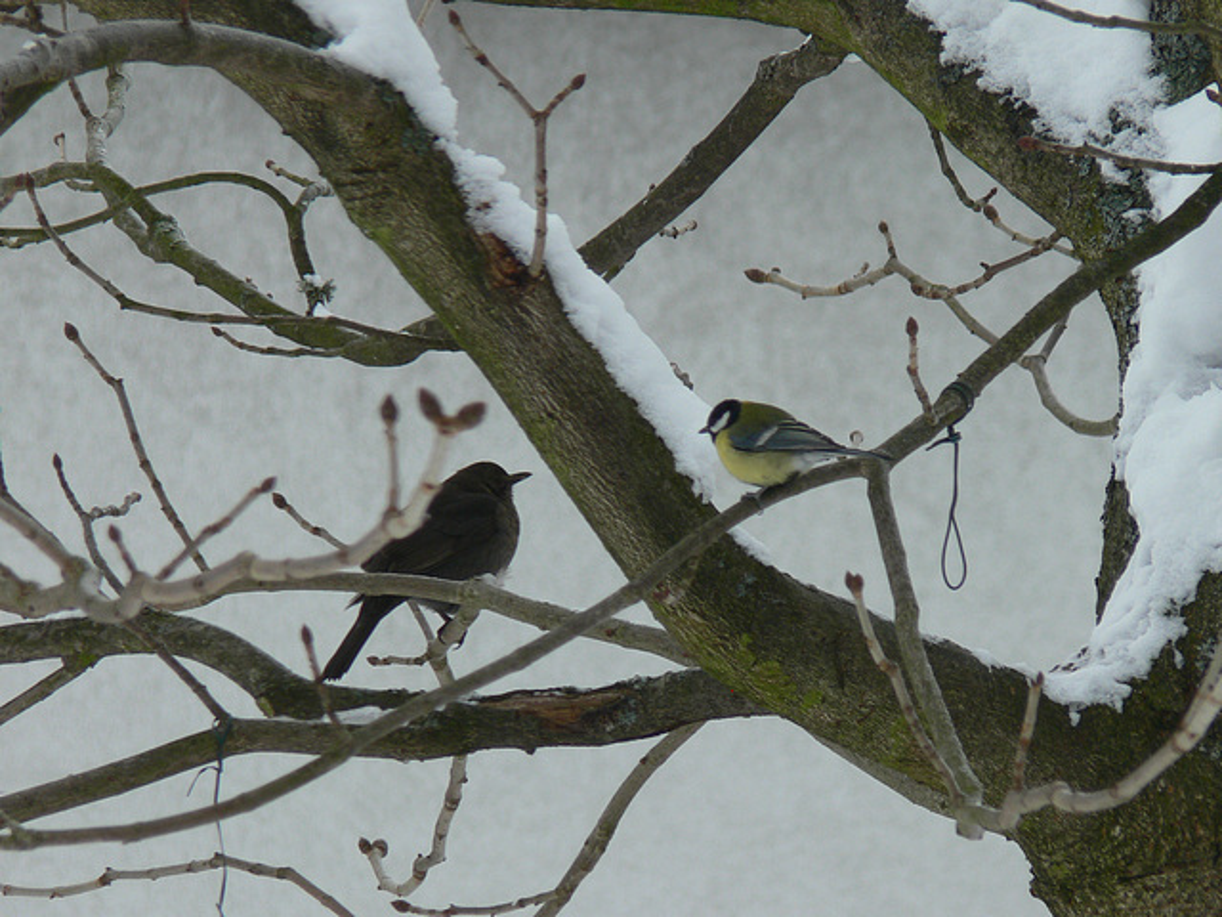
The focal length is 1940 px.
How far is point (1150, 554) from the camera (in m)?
1.452
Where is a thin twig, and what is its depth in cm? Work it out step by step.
Position in the image: (917, 646)
Edges: (871, 463), (974, 833)
Size in the image = sqrt((974 - 871)**2 + (833 - 463)**2) = 384 px
Physical size ~ 24.3 cm
Depth = focal length * physical size / size in the image = 1940 * 24.3 / 384 = 122.8 cm
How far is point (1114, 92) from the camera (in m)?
1.600
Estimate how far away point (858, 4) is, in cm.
167.7
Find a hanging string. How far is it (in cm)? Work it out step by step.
Position in the image: (951, 516)
Edges: (949, 426), (955, 589)
Size in the image = sqrt((955 - 949)**2 + (589 - 426)**2) = 163 px
Physical size ~ 11.3 cm
Depth = focal length * physical size / size in the image = 1940 * 11.3 / 163 = 134.5 cm
